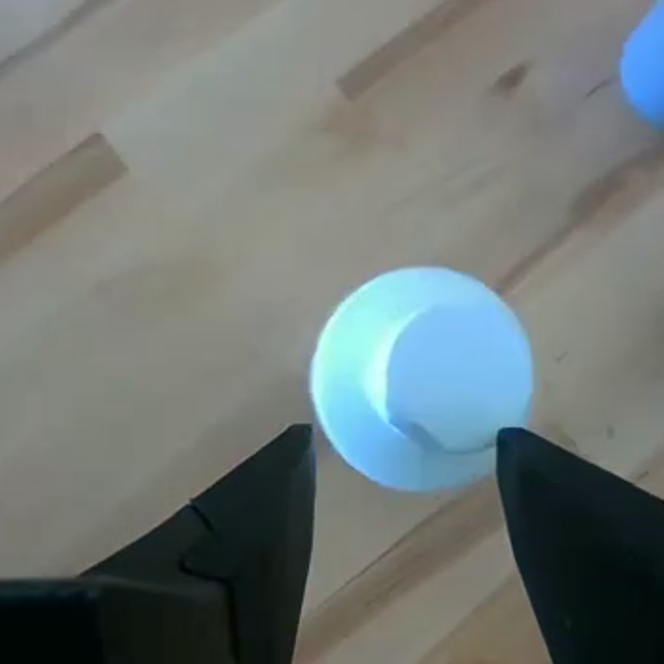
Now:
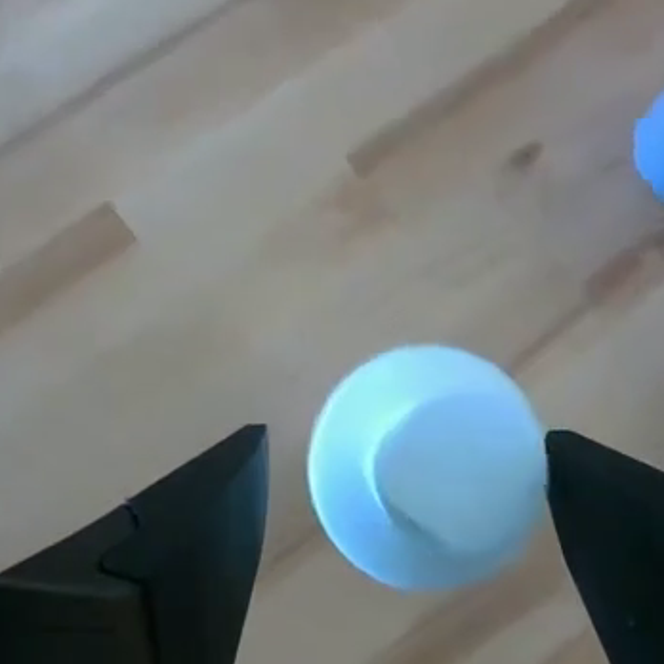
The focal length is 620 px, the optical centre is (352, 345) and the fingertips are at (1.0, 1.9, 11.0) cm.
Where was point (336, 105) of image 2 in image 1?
[325, 27]
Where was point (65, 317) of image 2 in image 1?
[62, 248]
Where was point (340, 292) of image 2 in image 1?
[333, 218]
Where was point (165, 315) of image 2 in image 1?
[160, 244]
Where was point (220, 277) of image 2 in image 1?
[213, 205]
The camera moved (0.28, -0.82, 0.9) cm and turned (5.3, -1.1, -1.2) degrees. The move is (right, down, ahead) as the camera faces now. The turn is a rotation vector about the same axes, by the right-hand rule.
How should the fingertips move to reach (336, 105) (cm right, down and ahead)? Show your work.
In image 1: (325, 27)
Lens distortion: small
Without the rotation = (325, 27) rotated by (-5.3, 1.1, 1.2) degrees = (344, 96)
Shift in y = 96 - 105 = -9 px, too small to triangulate
Depth ~ 27.7 cm
Right of the camera = (x - centre x) * depth / focal length = (336 - 352) * 27.7 / 620 = -0.7 cm
Down from the camera = (y - centre y) * depth / focal length = (105 - 345) * 27.7 / 620 = -10.7 cm
From the fingertips = (right, down, depth) - fingertips = (-0.7, -10.7, 27.7) - (1.0, 1.9, 11.0) = (-1.7, -12.6, 16.7) cm
Between the fingers? no
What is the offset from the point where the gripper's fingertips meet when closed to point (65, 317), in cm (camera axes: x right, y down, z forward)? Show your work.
In image 1: (62, 248)
Lens distortion: small
Without the rotation = (62, 248) rotated by (-5.3, 1.1, 1.2) degrees = (81, 301)
Shift in x = 81 - 65 = 16 px
Pixels from centre = 81 - 352 = -271 px
Depth = (focal length * move right - pixels from centre * move ahead) / shift = (620 * 0.28 - (-271) * 0.9) / 16 = (173.6 - (-243.9)) / 16 = 417.5 / 16 = 26.1 cm
Right of the camera = (x - centre x) * depth / focal length = (65 - 352) * 26.1 / 620 = -12.1 cm
Down from the camera = (y - centre y) * depth / focal length = (317 - 345) * 26.1 / 620 = -1.2 cm
From the fingertips = (right, down, depth) - fingertips = (-12.1, -1.2, 26.1) - (1.0, 1.9, 11.0) = (-13.1, -3.1, 15.1) cm
Between the fingers? no
